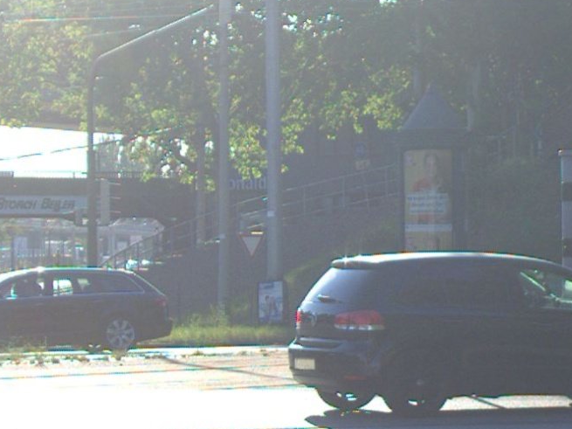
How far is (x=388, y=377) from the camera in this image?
1045 inches

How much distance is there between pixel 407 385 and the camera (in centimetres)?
2645

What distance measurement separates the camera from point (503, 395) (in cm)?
2703

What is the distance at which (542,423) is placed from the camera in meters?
25.9

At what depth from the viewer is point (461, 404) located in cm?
2857

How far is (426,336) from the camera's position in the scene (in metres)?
26.5

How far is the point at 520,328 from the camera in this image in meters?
26.9

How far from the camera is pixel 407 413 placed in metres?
27.1
